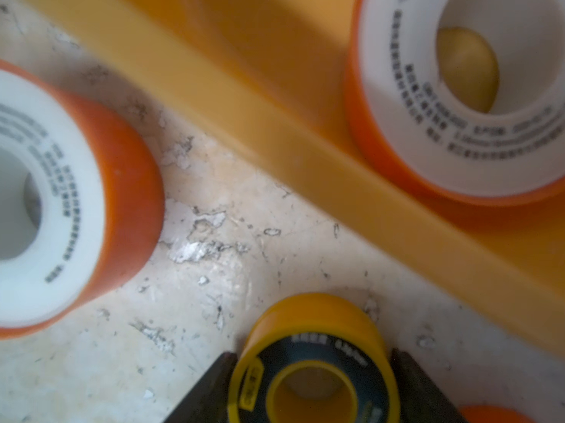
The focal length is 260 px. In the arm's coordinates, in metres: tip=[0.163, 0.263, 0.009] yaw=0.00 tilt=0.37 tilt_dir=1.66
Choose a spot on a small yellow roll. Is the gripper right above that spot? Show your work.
Small yellow roll: at (315, 322)
Spot straight below the gripper: (306, 367)
Error right in the picture ~ 0.004 m
Error up in the picture ~ 0.024 m
Picture right, in the arm's axes = (cos(yaw), sin(yaw)) = (cos(0.00), sin(0.00)) = (1.000, 0.000)
Picture up, in the arm's axes = (-sin(yaw), cos(yaw)) = (0.000, 1.000)
Move = error right * picture right + error up * picture up = 0.004 * (1.000, 0.000) + 0.024 * (0.000, 1.000) = (0.004, 0.024) m
New position = tip + move = (0.163, 0.263) + (0.004, 0.024) = (0.167, 0.287) m
Distance to move = sqrt(0.004**2 + 0.024**2) = 0.024 m
Lined up (within 0.02 m)? 0.024 >= 0.02, so no
